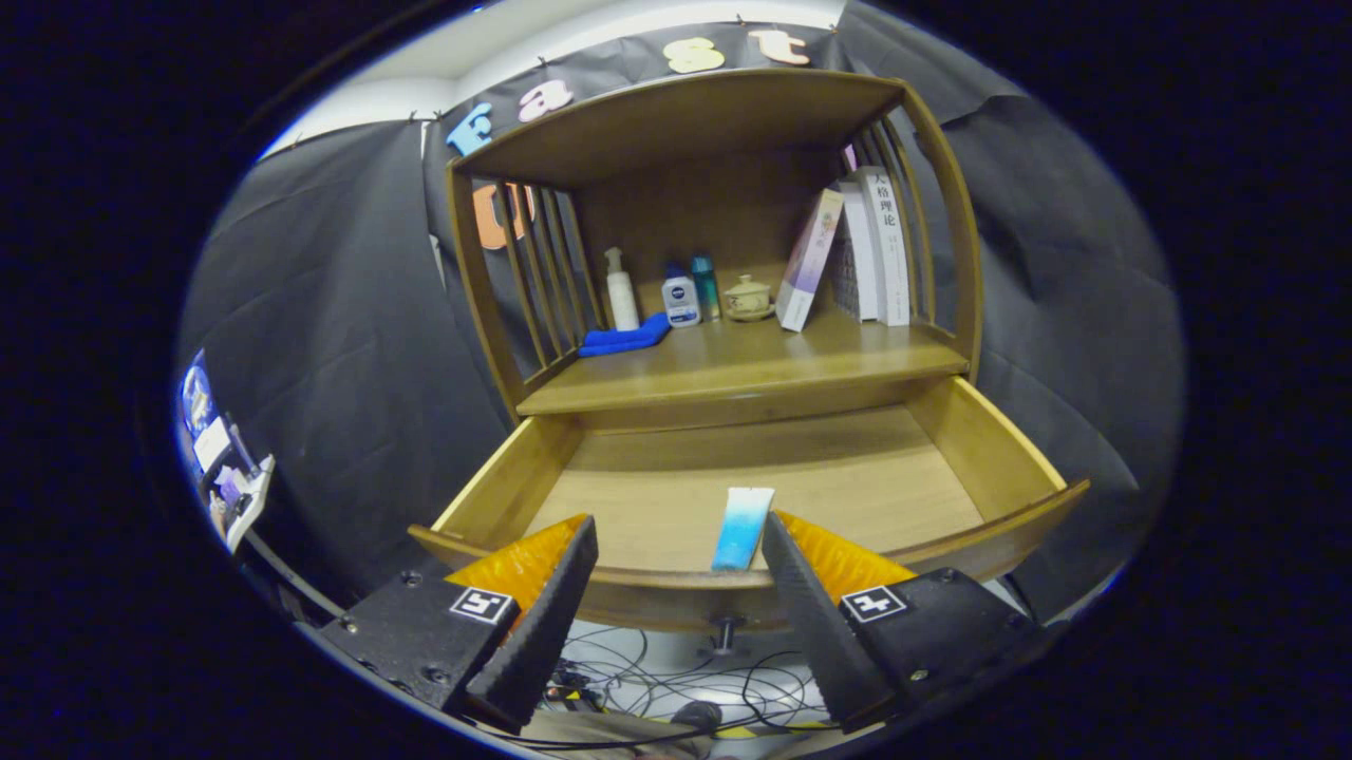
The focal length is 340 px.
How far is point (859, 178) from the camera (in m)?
0.342
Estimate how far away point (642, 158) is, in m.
0.454
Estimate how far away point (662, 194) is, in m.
0.547
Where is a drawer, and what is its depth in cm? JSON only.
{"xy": [913, 473], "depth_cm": 29.7}
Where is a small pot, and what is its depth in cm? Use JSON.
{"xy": [748, 297], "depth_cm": 54.4}
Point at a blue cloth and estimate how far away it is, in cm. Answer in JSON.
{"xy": [607, 341], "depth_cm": 54.9}
